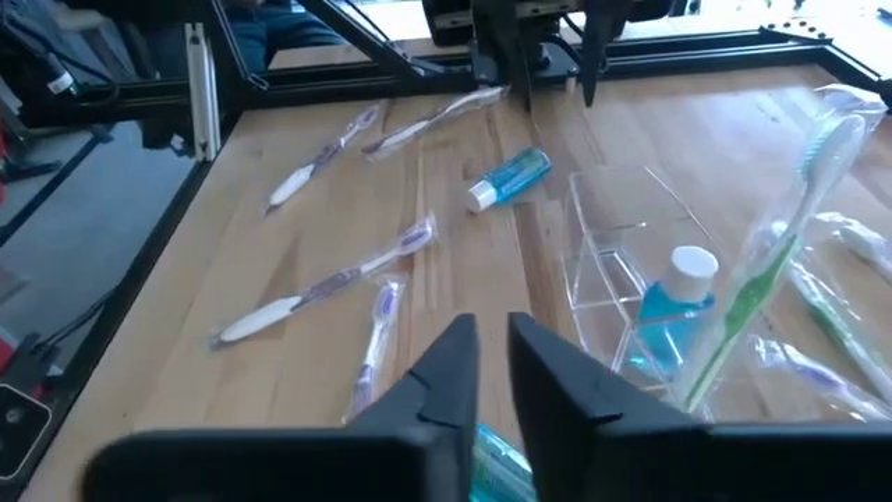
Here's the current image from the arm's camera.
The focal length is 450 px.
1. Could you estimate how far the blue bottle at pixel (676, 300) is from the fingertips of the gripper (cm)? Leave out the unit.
15.8
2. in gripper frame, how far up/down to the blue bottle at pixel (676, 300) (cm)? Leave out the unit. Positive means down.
4.9
